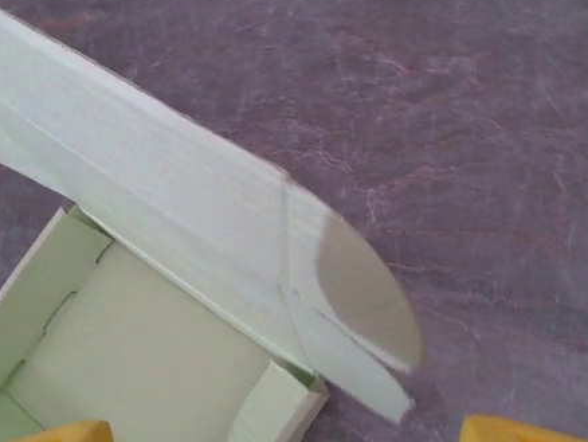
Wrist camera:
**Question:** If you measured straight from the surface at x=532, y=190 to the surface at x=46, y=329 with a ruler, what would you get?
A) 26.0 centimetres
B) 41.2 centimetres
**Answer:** A

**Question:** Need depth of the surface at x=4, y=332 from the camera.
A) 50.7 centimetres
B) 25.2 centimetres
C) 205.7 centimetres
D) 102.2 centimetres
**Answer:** B

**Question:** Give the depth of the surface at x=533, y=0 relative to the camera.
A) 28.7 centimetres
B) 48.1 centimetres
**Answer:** A

